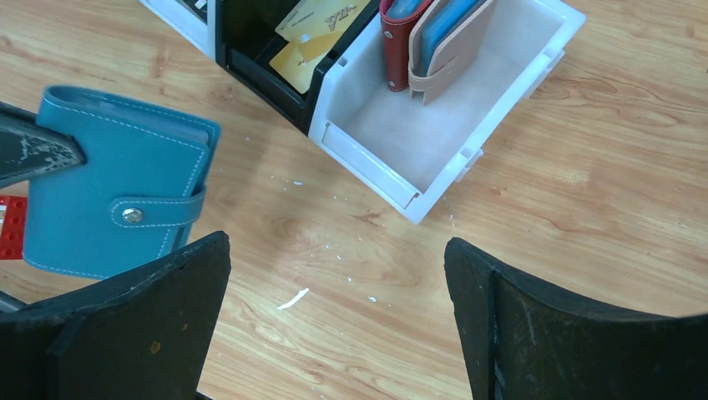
1. In photo terms, if a rope tied to the card holder at <113, 208> is pulled rightwards, does the card holder at <113, 208> move toward the centre or away from the centre?
toward the centre
2. In a list sorted by decreasing x-coordinate, would an object exactly at the image centre come before or after the card holder at <113, 208>?
before
